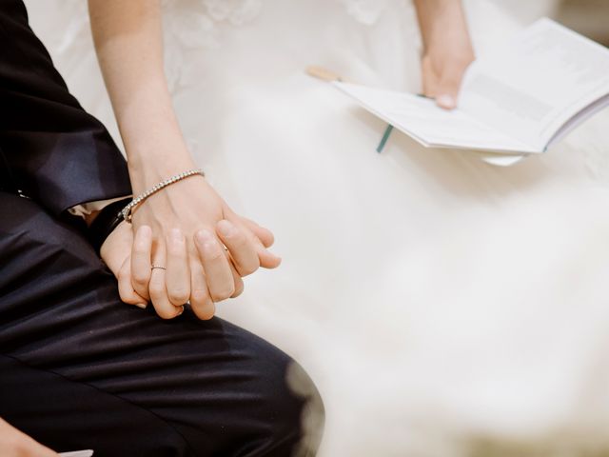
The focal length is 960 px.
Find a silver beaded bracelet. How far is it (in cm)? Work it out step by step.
Pixel: (155, 189)
Edge pixels: (120, 213), (200, 168)
Span in the image = √((200 - 120)² + (213 - 168)²) = 92 px
Real span ≈ 6.8 cm
Depth = focal length × real span / span in the image = 960 × 6.8 / 92 = 71.0 cm
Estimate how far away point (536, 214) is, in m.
0.80
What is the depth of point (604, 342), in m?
0.72
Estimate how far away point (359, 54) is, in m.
0.95
